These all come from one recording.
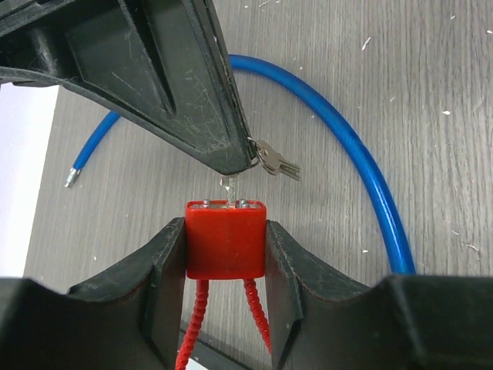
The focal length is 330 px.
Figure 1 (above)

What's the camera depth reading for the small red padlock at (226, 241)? approximately 13.6 cm
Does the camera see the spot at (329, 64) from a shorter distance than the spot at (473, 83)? no
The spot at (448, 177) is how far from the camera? approximately 19.3 cm
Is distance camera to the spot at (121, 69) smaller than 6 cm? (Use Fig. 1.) no
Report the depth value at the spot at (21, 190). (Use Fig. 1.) approximately 54.3 cm
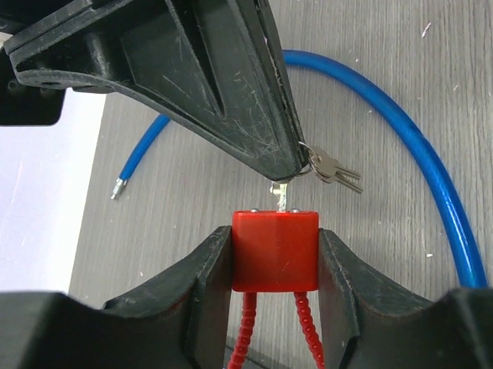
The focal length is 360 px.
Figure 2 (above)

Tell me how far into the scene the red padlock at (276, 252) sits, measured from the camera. approximately 13.5 cm
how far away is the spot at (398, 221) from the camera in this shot approximately 21.1 cm
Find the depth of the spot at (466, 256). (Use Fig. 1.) approximately 18.1 cm
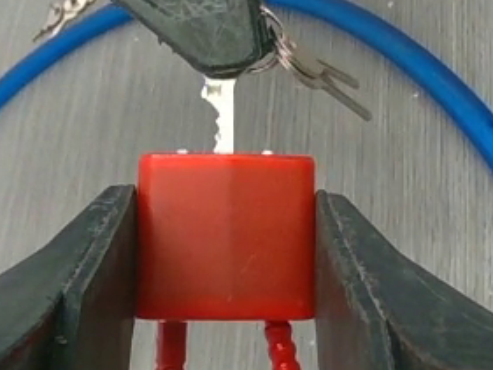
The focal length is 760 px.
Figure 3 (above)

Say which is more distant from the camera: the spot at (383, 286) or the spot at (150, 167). the spot at (150, 167)
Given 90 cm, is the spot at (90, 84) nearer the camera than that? yes
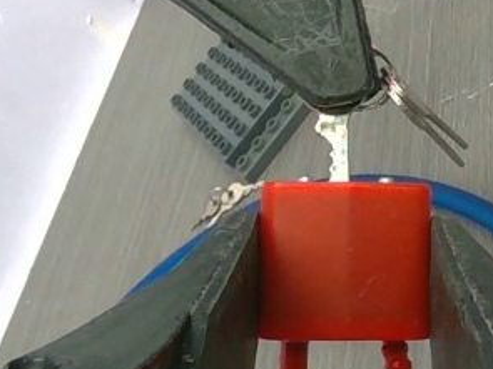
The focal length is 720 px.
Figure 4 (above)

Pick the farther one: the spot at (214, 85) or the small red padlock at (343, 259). the spot at (214, 85)
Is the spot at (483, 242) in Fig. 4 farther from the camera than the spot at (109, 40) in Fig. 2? yes
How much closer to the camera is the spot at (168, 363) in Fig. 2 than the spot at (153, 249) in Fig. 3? 7.5 cm
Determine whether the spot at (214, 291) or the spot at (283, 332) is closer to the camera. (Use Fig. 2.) the spot at (214, 291)
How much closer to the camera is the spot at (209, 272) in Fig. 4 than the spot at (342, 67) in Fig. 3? 20.0 cm
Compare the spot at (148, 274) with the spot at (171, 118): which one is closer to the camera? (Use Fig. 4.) the spot at (148, 274)
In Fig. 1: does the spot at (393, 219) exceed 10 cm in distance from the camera yes
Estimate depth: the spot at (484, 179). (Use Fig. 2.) approximately 18.2 cm
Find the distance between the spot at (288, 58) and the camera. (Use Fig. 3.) approximately 15.9 cm
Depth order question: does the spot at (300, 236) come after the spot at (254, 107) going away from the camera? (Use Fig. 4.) no
